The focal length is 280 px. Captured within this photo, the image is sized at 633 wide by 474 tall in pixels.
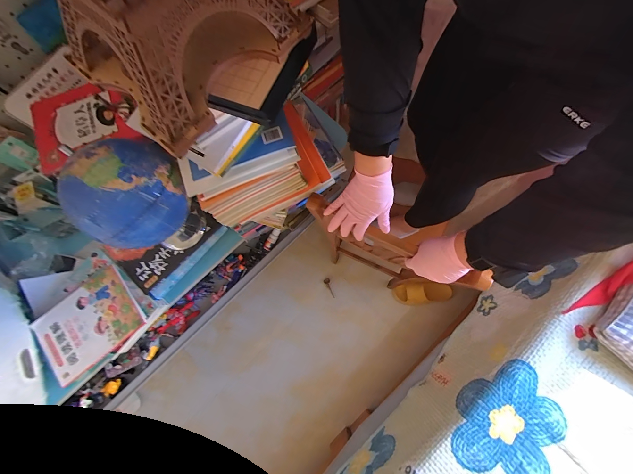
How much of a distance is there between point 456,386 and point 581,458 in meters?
0.258

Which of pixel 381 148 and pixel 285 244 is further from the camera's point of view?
pixel 285 244

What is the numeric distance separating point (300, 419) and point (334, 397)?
166 millimetres

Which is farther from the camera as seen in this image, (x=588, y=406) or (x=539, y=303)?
(x=539, y=303)

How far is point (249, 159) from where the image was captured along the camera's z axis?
0.458 m

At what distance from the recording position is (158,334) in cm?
71.9

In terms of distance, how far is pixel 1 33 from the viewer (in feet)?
1.683

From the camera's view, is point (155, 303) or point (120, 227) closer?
point (120, 227)

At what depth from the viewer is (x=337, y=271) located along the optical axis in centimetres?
136.3

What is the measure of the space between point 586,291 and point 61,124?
122.1 cm

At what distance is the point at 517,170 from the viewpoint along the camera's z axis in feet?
1.614

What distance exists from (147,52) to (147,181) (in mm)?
238

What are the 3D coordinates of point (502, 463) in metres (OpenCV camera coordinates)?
(0.405, 0.494, 0.601)

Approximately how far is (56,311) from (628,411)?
1.255m

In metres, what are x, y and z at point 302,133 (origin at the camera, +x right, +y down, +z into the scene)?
(-0.029, -0.216, 0.574)

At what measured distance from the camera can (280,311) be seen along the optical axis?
4.328 feet

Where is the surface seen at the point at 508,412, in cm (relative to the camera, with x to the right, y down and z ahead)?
(43.4, 39.7, 62.6)

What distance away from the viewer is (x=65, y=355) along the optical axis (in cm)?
56.3

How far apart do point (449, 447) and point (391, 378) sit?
60.0cm

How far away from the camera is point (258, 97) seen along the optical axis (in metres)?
0.312

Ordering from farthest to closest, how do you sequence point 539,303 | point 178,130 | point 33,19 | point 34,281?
point 539,303 → point 34,281 → point 33,19 → point 178,130

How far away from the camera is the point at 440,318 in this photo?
50.30 inches

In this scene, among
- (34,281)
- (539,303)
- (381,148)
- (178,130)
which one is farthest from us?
(539,303)
